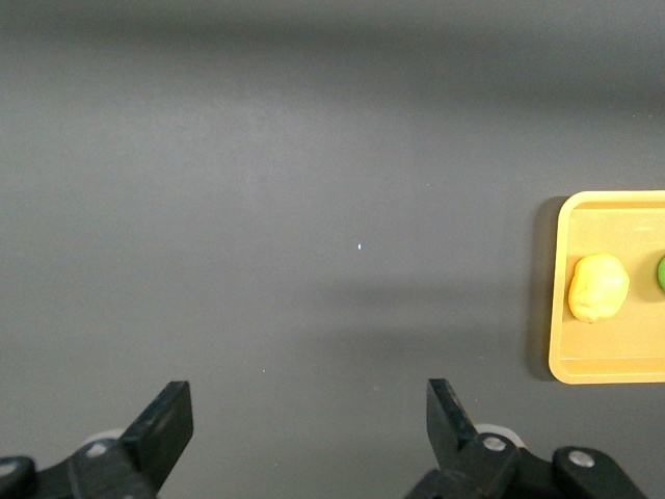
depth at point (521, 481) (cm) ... 10
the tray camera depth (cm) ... 57
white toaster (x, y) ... no white toaster visible
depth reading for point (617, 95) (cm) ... 53
